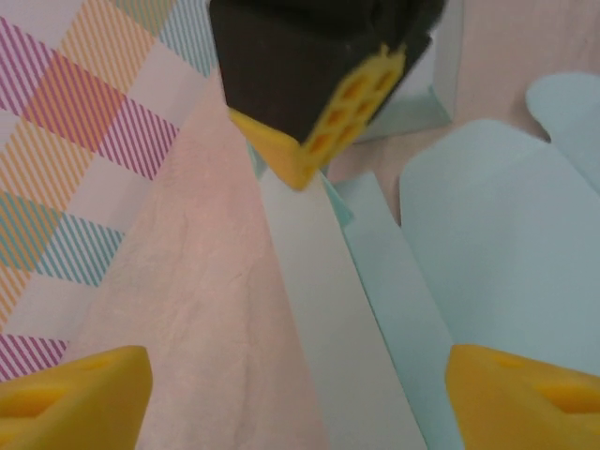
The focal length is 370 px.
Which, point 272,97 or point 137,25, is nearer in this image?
point 272,97

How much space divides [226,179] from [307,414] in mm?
258

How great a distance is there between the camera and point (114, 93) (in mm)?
479

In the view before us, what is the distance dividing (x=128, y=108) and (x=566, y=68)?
0.480 metres

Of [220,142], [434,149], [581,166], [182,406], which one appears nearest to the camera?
[581,166]

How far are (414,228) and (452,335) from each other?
0.075m

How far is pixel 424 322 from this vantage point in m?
0.229

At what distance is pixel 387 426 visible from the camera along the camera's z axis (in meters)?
0.113

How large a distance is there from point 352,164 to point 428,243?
0.325ft

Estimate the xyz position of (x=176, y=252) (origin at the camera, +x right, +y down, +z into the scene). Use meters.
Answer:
(-0.137, 0.031, 0.426)

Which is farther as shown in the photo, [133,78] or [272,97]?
[133,78]

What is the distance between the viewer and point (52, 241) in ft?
1.576

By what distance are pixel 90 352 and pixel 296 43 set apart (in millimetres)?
499

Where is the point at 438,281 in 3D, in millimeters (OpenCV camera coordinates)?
(92, 35, 235)

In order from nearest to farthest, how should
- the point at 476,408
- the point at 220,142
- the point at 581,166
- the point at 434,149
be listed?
the point at 476,408
the point at 581,166
the point at 434,149
the point at 220,142

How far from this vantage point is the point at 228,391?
12.16 inches

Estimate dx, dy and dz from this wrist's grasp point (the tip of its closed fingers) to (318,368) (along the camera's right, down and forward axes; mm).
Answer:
(8, 16, 40)

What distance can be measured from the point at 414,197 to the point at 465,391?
0.640 ft

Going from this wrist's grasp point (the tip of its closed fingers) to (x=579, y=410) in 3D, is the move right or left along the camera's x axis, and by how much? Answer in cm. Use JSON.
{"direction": "right", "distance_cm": 5.4}

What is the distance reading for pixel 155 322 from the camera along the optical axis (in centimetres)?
40.6

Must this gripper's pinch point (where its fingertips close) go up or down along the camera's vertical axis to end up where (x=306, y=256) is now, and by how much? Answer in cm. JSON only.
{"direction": "up", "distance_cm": 2.3}

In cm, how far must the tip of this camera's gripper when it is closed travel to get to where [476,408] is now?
4.2

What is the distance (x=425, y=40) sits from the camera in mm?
124

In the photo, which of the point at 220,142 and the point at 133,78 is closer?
the point at 220,142

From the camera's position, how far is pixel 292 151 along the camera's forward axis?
12.4cm

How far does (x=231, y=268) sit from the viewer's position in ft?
1.178

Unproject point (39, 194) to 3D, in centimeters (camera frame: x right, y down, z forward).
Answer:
(-31.9, -4.0, 45.6)
